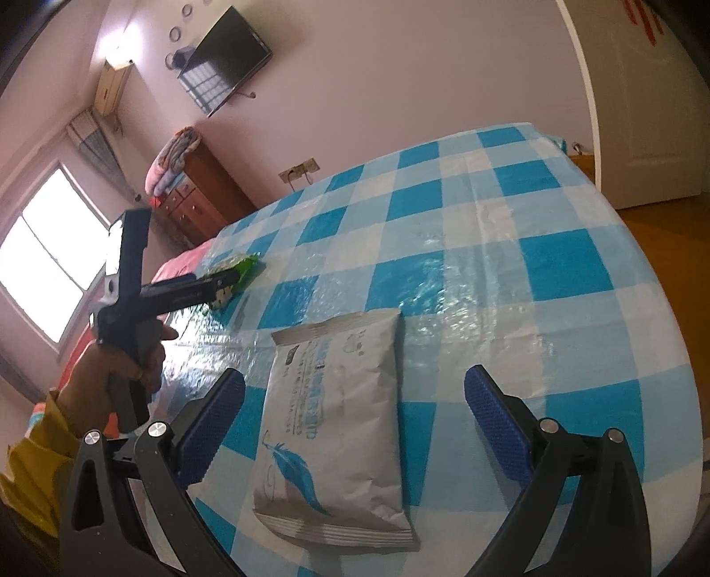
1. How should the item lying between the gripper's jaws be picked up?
Grip it gently by its sides so that the wrapping doesn't tear or burst.
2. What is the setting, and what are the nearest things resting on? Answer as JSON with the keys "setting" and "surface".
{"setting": "a room in a home", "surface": "a table with a shiny blue and white checked cover"}
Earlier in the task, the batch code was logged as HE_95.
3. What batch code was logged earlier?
The batch code logged earlier was HE_95.
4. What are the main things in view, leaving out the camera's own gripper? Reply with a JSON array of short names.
["white packet with blue print", "small green packet", "hand holding a black gripper-like device", "checked table cover", "wall-mounted screen", "window", "curtain", "wooden cabinet", "folded bedding", "wall sockets", "door"]
5. Figure out whether the blue feather at (297, 475) or the point at (508, 213) is nearer the camera.
the blue feather at (297, 475)
6. Distance from camera: which is greater, the point at (207, 182) or the point at (149, 218)?
the point at (207, 182)
